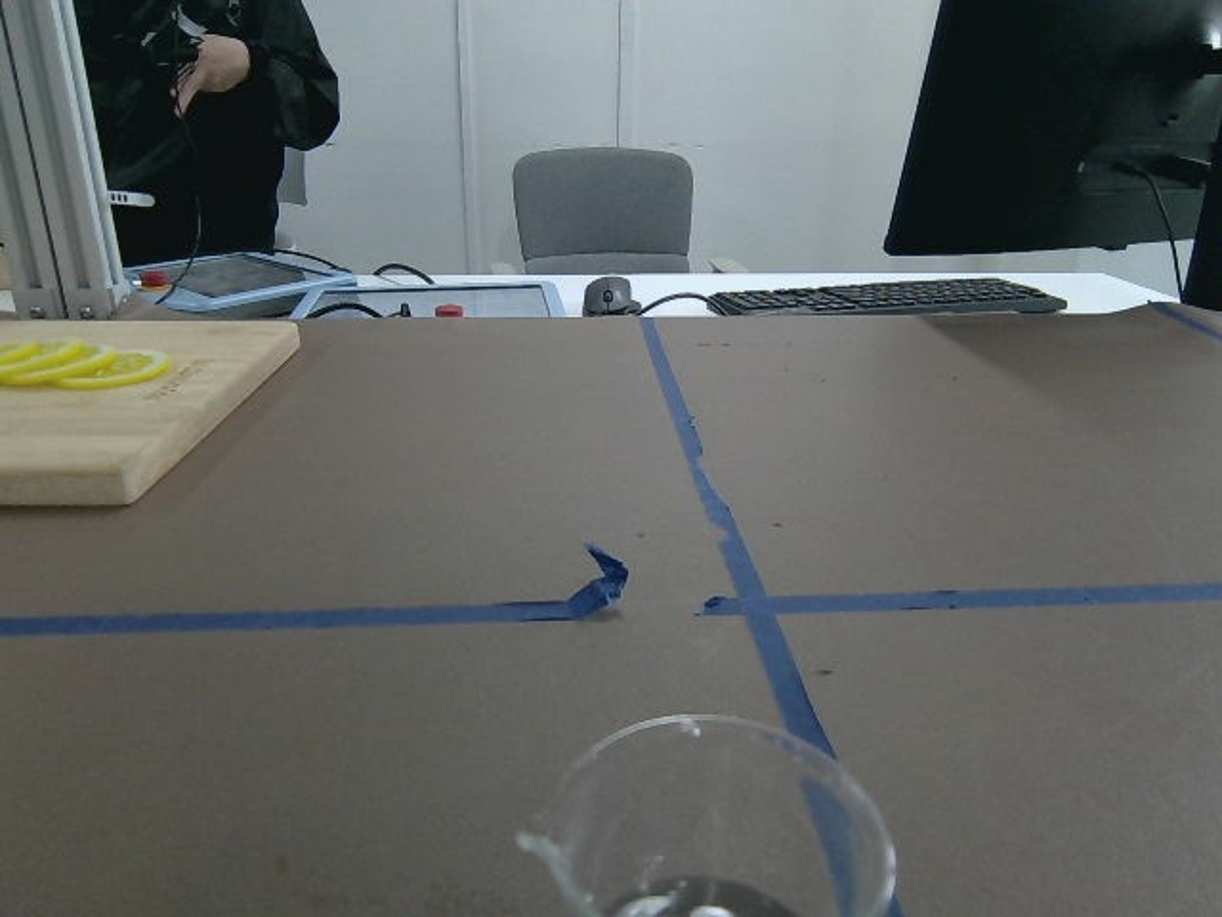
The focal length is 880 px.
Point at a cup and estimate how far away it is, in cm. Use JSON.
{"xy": [690, 816], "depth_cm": 21.0}
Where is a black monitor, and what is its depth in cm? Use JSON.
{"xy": [1072, 113], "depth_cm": 72.1}
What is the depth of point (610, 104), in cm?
240.3
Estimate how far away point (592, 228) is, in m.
2.148
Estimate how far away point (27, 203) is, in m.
0.574
